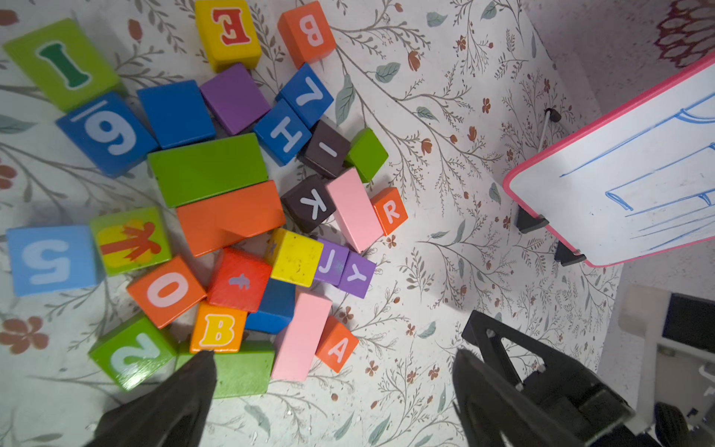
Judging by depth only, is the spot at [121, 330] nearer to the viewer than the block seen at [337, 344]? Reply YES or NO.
YES.

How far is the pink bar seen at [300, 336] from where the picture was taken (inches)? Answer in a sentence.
The scene depth at the pink bar seen at [300, 336] is 7.3 inches.

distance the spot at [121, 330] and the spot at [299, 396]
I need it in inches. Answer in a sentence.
distance from the spot at [121, 330] to the spot at [299, 396] is roughly 5.4 inches

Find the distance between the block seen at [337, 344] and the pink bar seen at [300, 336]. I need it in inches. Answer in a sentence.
The distance from the block seen at [337, 344] to the pink bar seen at [300, 336] is 1.4 inches.

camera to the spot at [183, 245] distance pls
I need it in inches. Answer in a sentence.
The spot at [183, 245] lies at roughly 6.1 inches from the camera.

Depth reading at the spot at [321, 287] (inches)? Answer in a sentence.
The distance between the lens and the spot at [321, 287] is 8.1 inches.

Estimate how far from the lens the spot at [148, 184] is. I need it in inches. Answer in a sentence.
Relative to the camera, the spot at [148, 184] sits at a depth of 5.8 inches.

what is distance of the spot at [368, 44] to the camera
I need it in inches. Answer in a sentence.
Judging by eye, the spot at [368, 44] is 8.2 inches from the camera.

